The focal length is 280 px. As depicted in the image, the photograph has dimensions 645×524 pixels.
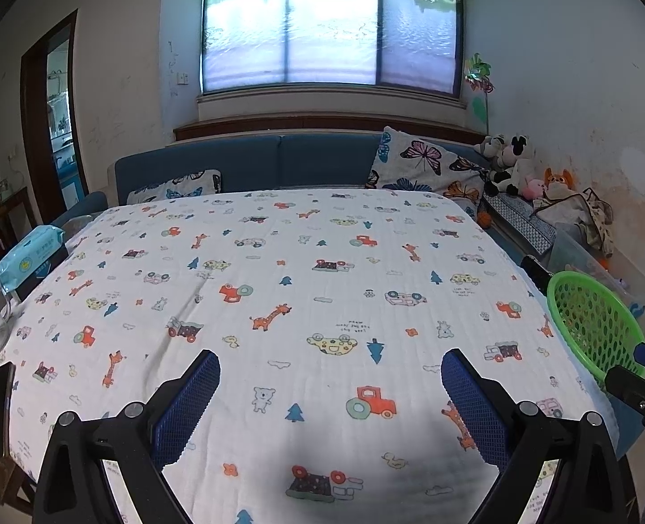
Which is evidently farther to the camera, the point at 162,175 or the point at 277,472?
the point at 162,175

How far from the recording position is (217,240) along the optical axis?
17.98 inches

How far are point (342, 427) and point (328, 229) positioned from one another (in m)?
0.349

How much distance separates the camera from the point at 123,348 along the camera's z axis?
0.824 feet

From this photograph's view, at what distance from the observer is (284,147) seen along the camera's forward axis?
127.6 centimetres

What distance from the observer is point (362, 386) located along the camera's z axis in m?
0.232

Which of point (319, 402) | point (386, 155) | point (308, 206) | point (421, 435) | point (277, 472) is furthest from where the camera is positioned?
point (386, 155)

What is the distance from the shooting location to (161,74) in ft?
3.755

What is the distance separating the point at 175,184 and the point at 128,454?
145.8 cm

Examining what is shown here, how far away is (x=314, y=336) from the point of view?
0.285 meters

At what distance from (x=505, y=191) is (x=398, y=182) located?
0.571 meters

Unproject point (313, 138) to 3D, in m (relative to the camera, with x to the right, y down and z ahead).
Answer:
(-0.045, -0.609, 1.262)

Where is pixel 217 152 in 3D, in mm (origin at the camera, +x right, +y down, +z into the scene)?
(-541, -573, 1278)

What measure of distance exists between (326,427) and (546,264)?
1.051 m

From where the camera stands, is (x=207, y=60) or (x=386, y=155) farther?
(x=207, y=60)

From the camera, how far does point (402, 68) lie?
5.463 ft

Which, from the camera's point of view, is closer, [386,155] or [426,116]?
[386,155]

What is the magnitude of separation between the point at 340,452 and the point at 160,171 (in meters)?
1.579

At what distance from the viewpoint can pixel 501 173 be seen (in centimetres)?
117.1

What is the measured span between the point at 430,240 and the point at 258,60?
6.588 ft

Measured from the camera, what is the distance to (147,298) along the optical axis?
32.8 centimetres

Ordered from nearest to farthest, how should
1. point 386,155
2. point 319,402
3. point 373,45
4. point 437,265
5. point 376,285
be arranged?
point 319,402
point 376,285
point 437,265
point 386,155
point 373,45

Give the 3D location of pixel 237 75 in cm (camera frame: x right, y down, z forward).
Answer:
(-65.6, -143.8, 168.7)
